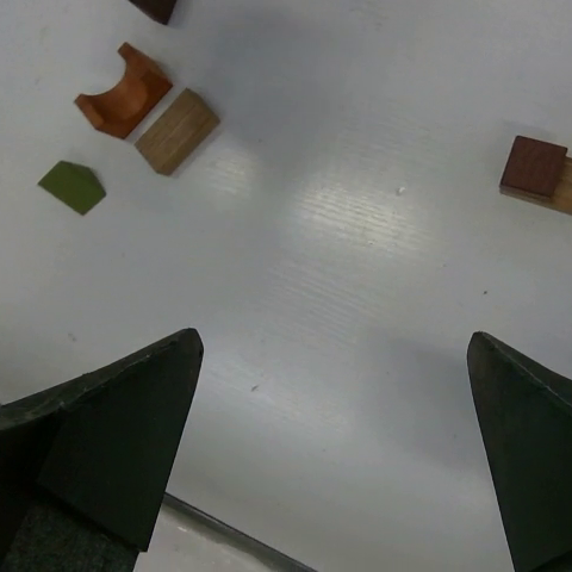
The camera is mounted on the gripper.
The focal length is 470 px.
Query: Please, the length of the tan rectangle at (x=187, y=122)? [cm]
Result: 6.1 centimeters
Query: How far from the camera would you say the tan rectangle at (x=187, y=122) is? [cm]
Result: 33.3 centimeters
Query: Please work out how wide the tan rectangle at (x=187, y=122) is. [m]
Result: 0.033 meters
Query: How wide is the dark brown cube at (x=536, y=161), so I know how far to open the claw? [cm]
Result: 3.0 centimeters
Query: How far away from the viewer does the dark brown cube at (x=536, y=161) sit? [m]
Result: 0.268 meters
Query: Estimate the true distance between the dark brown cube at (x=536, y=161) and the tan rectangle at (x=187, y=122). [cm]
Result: 23.8 centimeters
